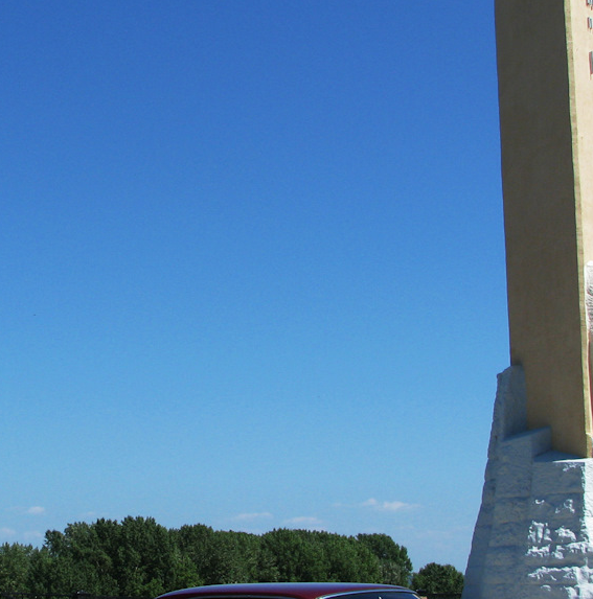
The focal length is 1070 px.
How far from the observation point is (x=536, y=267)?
23.2m

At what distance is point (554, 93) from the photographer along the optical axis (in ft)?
76.9

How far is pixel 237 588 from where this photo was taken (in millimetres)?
7040

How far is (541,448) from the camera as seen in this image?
22.3 m

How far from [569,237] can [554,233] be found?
446 mm

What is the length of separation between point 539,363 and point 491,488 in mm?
2927

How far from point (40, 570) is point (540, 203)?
6310 cm

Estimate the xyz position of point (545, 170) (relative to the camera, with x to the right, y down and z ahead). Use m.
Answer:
(5.44, -2.81, 23.32)

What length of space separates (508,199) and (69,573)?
5785 centimetres

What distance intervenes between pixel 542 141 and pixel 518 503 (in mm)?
7898

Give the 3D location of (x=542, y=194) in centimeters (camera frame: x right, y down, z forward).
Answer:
(537, -228, 2329)

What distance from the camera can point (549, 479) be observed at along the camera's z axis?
21.6m

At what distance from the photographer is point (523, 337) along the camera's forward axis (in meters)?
23.3

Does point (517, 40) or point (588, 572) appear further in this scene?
point (517, 40)

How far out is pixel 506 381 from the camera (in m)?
23.3

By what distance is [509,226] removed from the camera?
2393 cm

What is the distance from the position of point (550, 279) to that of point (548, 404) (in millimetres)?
2663

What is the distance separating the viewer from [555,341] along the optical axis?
73.8 ft

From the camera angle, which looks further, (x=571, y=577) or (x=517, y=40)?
(x=517, y=40)

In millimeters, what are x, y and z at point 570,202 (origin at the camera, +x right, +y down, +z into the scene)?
(5810, -2060, 22582)
